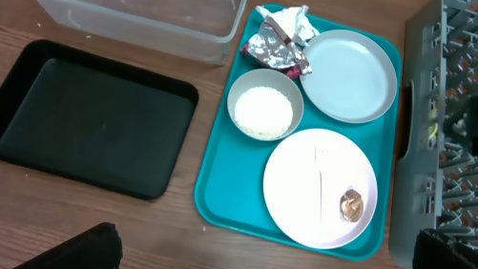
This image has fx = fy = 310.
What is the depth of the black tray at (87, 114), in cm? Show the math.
Physical span ≈ 19.2 cm
Opposite edges: (66, 176), (102, 58)
Apparent span = √((102 − 66)² + (176 − 58)²) = 123 px
Depth = focal length × physical span / apparent span = 310 × 19.2 / 123 = 48.4 cm
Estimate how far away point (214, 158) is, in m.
0.49
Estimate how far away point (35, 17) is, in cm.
51.8
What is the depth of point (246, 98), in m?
0.52
